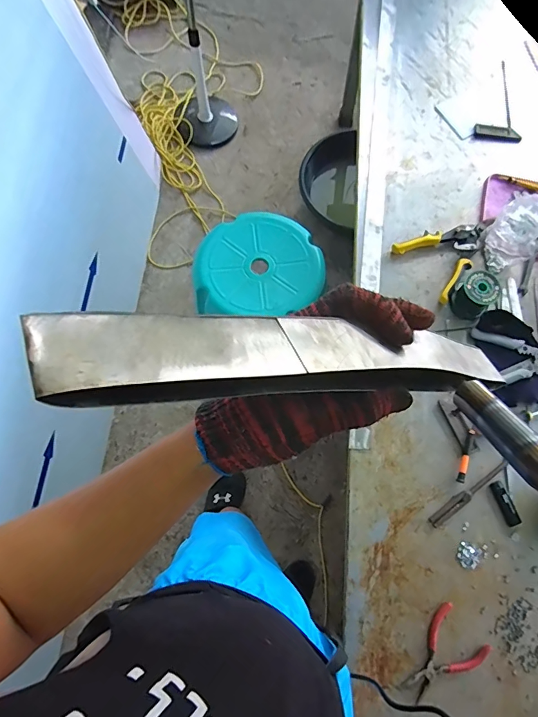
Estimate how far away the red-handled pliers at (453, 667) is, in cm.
66.6
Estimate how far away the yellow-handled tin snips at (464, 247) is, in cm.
86.1
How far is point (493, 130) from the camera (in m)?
0.994
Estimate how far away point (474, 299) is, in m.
0.784
